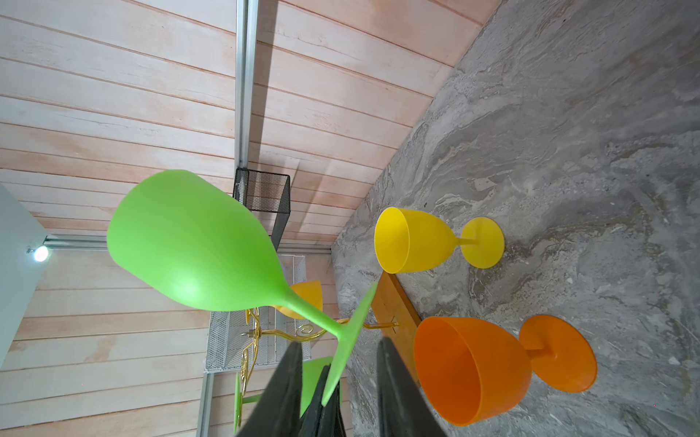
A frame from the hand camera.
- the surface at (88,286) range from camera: 778 millimeters
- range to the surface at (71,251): 808 millimeters
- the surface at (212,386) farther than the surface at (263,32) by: 325 millimeters
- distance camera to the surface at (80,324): 725 millimeters
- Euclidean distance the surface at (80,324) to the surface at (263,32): 925 millimeters
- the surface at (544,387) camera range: 299 millimeters
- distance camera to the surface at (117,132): 543 millimeters
